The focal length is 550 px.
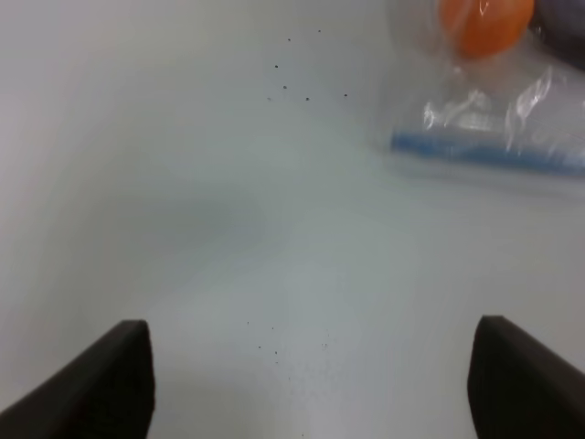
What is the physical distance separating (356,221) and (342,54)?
6.96 inches

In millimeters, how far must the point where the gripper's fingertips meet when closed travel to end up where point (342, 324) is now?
249

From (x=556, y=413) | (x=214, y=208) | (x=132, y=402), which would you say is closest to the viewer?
(x=556, y=413)

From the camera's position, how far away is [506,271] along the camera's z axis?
1.309 feet

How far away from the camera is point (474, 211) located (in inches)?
16.69

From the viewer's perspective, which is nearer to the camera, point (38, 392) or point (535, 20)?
point (38, 392)

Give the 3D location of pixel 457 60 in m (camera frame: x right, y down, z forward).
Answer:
(0.146, -0.148, 0.509)

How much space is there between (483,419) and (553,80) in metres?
0.462

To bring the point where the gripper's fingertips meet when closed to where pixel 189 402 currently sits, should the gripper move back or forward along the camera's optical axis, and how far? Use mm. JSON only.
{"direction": "forward", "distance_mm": 213}

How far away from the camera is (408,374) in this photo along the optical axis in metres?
0.355

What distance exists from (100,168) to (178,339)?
150 millimetres

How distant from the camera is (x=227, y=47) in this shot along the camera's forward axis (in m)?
0.497

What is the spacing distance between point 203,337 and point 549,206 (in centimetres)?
27.9

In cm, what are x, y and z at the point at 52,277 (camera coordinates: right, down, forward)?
(-16.3, 3.6, 37.1)

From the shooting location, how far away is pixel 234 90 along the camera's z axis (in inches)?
18.54

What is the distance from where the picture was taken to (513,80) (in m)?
0.501

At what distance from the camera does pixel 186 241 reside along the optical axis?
0.392m

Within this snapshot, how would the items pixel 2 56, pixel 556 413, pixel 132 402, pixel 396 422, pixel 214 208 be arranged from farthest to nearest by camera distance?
pixel 2 56, pixel 214 208, pixel 396 422, pixel 132 402, pixel 556 413

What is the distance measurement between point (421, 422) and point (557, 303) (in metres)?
0.133

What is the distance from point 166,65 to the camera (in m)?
0.480

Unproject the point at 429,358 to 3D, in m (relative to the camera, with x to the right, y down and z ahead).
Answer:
(0.085, 0.088, 0.361)

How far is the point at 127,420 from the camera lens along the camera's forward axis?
0.354ft

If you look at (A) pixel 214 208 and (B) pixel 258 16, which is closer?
(A) pixel 214 208

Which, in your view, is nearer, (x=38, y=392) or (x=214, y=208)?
(x=38, y=392)

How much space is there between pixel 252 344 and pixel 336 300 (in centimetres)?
6.4

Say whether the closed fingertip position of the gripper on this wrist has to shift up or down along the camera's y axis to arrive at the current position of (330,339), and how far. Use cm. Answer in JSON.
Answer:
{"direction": "down", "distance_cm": 4.6}

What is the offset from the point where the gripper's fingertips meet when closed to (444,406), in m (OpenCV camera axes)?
(0.087, 0.083, 0.222)
